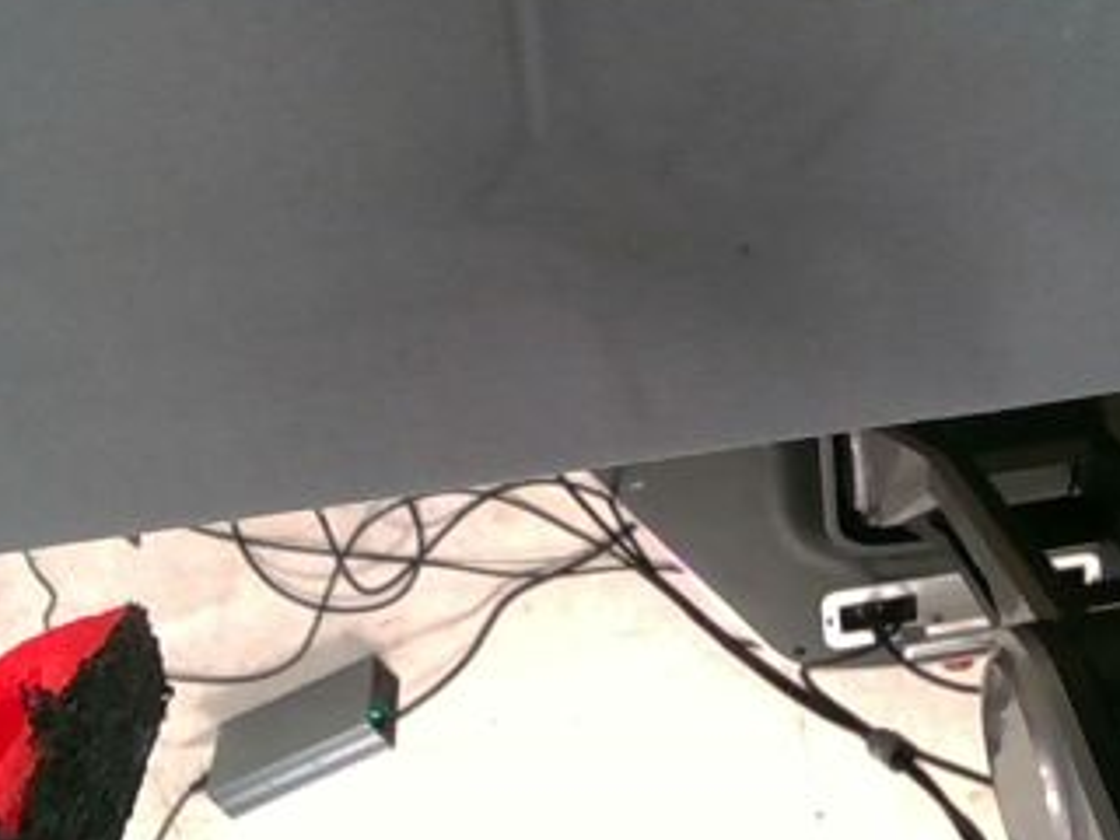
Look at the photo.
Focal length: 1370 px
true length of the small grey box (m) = 0.22
